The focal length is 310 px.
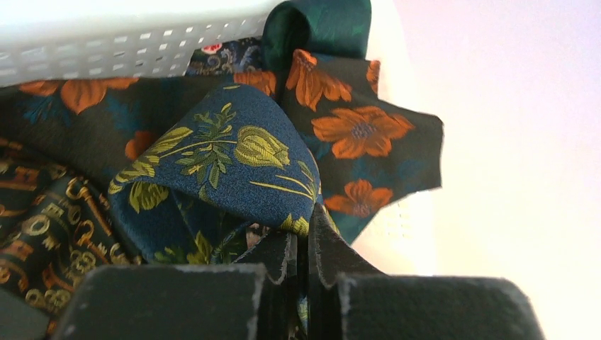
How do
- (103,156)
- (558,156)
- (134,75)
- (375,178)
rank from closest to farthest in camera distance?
(103,156) → (134,75) → (375,178) → (558,156)

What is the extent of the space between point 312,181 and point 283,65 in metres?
0.08

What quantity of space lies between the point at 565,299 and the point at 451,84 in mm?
290

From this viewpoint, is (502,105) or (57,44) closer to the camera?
(57,44)

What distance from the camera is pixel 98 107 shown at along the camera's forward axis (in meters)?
0.12

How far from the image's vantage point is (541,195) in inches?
12.51

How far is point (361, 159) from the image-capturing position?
172mm

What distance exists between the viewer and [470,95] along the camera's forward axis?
0.32m

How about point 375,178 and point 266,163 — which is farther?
point 375,178

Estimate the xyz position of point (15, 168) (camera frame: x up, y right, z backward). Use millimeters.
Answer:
(2, -109, -114)

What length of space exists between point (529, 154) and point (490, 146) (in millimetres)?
37

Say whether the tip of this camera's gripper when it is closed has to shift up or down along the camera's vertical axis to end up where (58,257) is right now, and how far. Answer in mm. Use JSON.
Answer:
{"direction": "down", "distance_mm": 20}

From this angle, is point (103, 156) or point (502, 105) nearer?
point (103, 156)

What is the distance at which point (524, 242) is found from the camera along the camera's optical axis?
35.8 centimetres

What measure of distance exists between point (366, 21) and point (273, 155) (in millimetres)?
108

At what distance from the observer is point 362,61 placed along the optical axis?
0.563 ft

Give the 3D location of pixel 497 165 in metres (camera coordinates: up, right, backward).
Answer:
(0.008, 0.211, -0.335)

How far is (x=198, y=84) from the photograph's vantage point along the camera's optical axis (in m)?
0.16

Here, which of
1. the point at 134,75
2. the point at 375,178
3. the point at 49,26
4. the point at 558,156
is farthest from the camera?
the point at 558,156

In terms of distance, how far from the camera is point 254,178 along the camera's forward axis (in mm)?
108

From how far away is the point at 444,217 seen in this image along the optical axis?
16.74 inches

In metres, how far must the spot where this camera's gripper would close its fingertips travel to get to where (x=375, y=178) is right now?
0.06

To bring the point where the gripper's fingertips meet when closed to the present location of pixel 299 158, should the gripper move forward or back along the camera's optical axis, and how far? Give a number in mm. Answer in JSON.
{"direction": "back", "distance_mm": 27}

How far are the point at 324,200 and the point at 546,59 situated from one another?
0.24 meters

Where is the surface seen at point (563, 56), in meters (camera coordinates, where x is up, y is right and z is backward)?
(0.097, 0.213, -0.251)

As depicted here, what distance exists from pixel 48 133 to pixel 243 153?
0.09 m

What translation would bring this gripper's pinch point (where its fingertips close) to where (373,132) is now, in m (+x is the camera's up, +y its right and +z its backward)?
(0.038, 0.036, -0.010)
